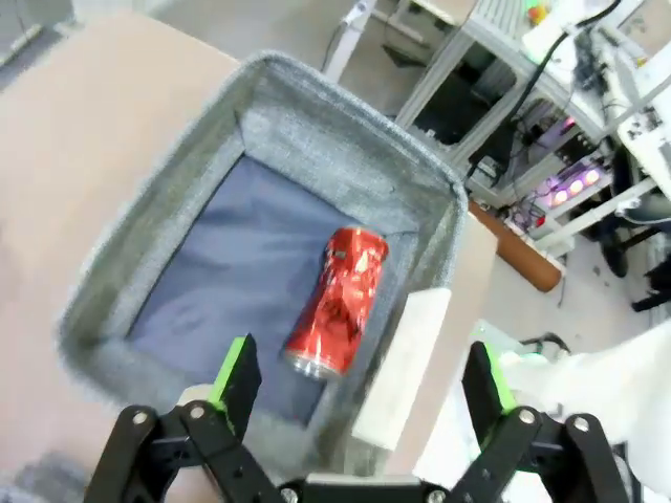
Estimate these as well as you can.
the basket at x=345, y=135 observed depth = 356 mm
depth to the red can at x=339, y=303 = 336 mm
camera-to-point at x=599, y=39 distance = 843 mm
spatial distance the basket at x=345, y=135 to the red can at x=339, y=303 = 163 mm
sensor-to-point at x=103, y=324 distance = 265 mm
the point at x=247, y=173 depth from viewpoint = 386 mm
